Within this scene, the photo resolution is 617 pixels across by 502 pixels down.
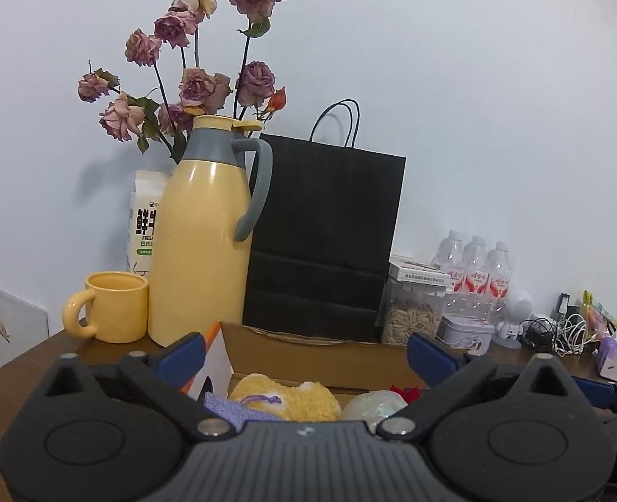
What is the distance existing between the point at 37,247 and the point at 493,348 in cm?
115.2

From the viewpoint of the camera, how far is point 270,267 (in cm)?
52.3

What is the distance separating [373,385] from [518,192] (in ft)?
1.892

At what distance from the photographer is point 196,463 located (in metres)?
0.046

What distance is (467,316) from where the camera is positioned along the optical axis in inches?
22.51

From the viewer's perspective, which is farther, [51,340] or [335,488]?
[51,340]

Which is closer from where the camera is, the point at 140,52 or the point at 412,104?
the point at 140,52

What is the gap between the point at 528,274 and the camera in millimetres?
647

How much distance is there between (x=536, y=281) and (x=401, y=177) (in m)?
0.494

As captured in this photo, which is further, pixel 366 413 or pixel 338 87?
pixel 338 87

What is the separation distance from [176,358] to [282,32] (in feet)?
2.267

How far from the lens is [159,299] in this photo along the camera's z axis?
1.238 feet

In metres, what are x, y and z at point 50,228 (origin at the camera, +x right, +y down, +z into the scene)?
(-0.667, -0.060, 0.616)

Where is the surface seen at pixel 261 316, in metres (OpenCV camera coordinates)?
(-0.080, 0.111, 0.528)

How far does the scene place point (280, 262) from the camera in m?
0.522

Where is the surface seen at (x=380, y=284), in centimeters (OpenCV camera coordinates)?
(12.1, 5.7, 52.2)

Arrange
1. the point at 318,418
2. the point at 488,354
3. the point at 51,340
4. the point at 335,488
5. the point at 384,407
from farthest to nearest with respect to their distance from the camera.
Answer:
the point at 488,354, the point at 51,340, the point at 318,418, the point at 384,407, the point at 335,488

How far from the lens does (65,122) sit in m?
0.584

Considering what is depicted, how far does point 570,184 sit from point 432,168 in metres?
0.437

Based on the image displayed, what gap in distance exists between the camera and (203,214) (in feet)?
1.200

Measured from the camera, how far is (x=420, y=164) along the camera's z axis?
2.013 ft

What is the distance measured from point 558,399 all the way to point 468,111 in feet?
2.328

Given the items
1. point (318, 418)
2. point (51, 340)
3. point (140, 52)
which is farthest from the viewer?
point (140, 52)
